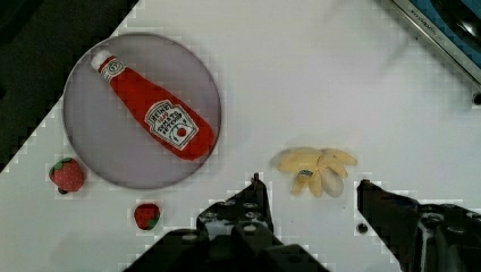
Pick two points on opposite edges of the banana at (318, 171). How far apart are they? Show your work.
Actual size ≈ 11.4 cm
Edges: (277, 169), (348, 173)
Size in the image = √((348 − 277)² + (173 − 169)²) = 71 px
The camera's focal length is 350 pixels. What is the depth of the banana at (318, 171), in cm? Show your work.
Distance = focal length × actual size ÷ size in the image = 350 × 11.4 ÷ 71 = 56.2 cm
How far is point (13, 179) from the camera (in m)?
0.572
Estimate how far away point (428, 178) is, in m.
0.580
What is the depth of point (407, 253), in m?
0.131
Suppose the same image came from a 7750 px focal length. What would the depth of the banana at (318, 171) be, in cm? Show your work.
Distance = focal length × actual size ÷ size in the image = 7750 × 11.4 ÷ 71 = 1244.4 cm
